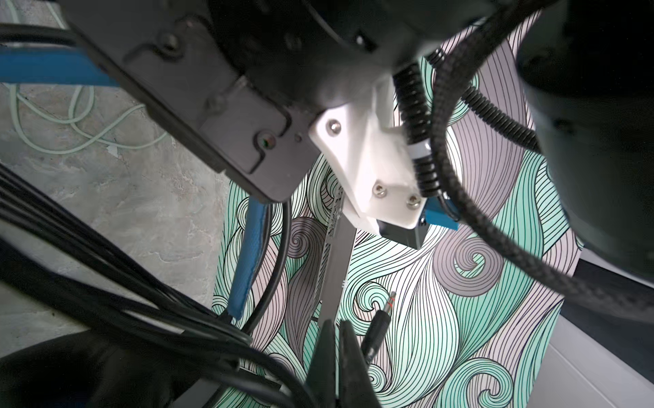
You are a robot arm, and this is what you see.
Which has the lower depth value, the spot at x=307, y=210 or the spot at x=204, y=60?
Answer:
spot at x=204, y=60
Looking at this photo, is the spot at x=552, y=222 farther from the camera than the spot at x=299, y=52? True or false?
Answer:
True.
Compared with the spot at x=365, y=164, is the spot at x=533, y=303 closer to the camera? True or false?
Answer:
False.
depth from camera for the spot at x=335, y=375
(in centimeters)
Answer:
6.8
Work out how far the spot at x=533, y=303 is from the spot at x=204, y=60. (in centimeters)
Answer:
81.6
